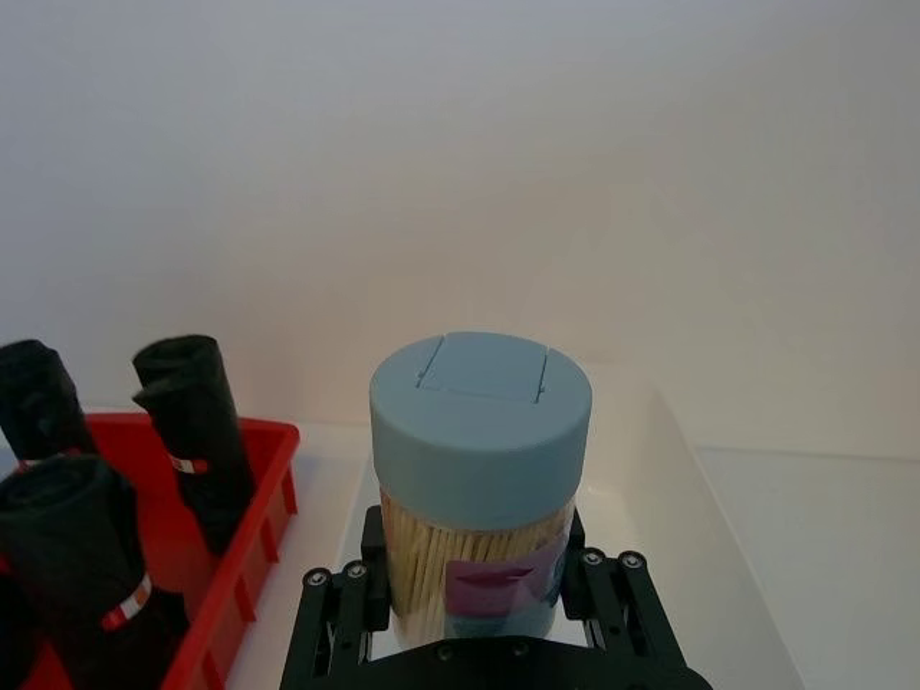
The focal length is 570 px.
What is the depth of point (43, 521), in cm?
22.7
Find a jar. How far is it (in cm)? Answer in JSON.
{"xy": [480, 416], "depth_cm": 10.5}
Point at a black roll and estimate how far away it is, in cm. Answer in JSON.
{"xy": [68, 516], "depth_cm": 23.2}
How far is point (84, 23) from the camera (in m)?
0.387
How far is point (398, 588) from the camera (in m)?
0.131
